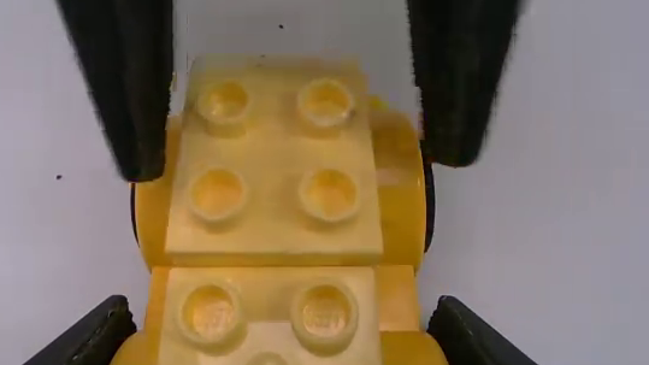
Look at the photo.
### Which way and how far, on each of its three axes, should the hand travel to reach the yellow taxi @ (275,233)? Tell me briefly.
Looks like 0.0 cm to the left, 3.0 cm up and 1.1 cm back.

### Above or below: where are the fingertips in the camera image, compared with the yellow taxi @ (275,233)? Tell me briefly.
The fingertips appear below the yellow taxi @ (275,233) in the camera image.

